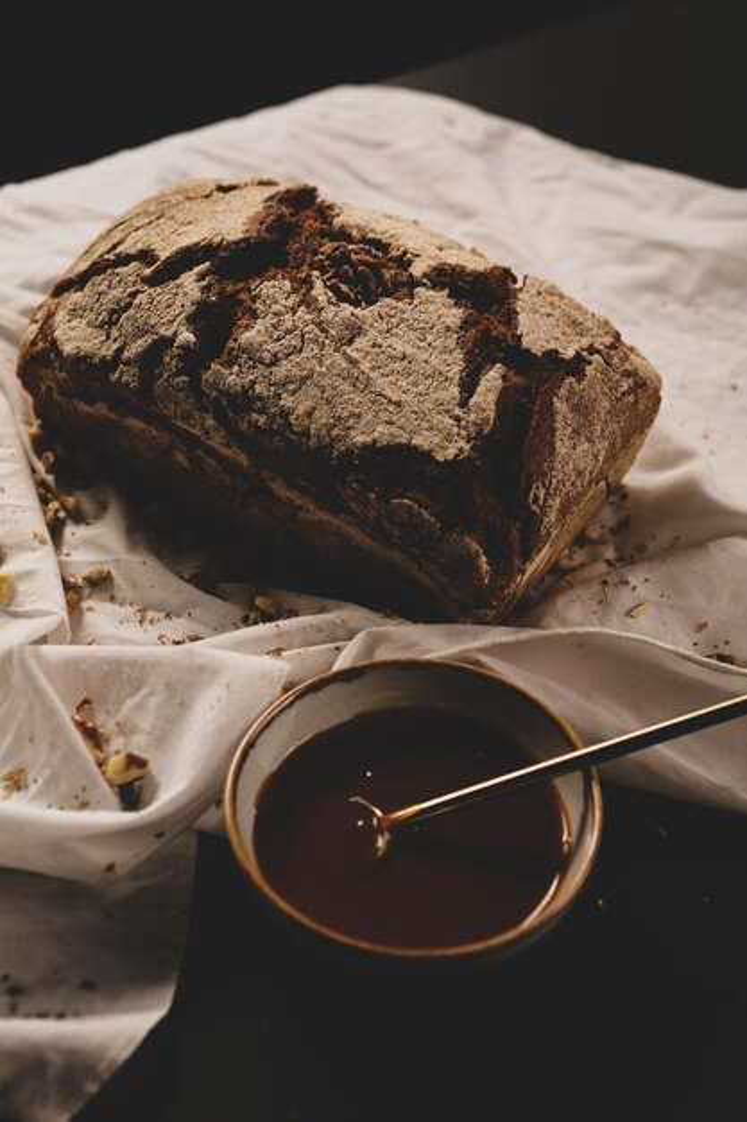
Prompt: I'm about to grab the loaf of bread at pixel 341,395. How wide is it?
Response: Maybe 13.7 centimeters.

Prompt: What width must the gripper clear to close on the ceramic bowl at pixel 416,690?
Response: 11.1 centimeters wide.

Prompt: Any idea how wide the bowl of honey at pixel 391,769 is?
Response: I'd put it at 10.9 centimeters.

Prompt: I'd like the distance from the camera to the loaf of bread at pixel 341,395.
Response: The camera is 60.3 centimeters from the loaf of bread at pixel 341,395.

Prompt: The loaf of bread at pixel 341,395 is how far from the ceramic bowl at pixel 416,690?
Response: approx 11.9 centimeters

